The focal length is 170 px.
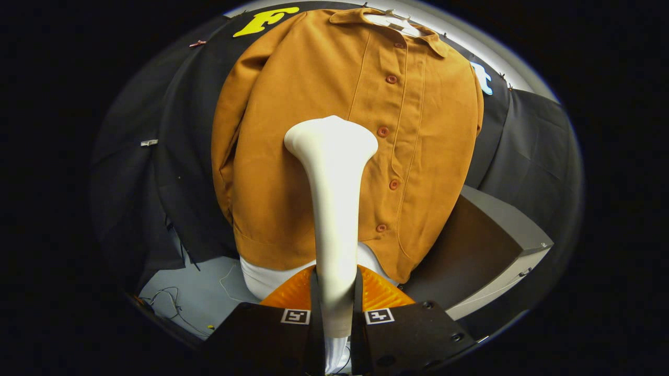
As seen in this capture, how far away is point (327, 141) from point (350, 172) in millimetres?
35

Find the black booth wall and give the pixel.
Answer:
[172,156]

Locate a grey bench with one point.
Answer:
(502, 235)

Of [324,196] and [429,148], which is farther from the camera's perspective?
[429,148]

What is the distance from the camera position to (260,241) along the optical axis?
0.228 meters

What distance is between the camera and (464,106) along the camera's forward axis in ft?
0.613

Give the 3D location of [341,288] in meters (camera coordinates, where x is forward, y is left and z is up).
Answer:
(0.108, -0.002, -0.078)

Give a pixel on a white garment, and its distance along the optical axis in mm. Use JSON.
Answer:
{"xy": [262, 280], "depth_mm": 252}

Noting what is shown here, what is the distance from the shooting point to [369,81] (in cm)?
17.5

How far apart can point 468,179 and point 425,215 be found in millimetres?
765

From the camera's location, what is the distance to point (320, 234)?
0.398 feet

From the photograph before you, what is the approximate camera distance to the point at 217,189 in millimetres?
241

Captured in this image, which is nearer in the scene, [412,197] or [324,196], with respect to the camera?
[324,196]

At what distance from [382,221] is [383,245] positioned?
4.9cm

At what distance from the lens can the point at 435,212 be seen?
0.793 feet

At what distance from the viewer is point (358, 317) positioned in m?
0.066

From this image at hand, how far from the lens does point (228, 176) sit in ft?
0.760

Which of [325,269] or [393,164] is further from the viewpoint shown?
[393,164]

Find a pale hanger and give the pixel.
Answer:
[392,21]

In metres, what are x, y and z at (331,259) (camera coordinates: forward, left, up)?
(0.114, 0.006, -0.053)

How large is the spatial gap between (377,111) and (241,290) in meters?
1.146
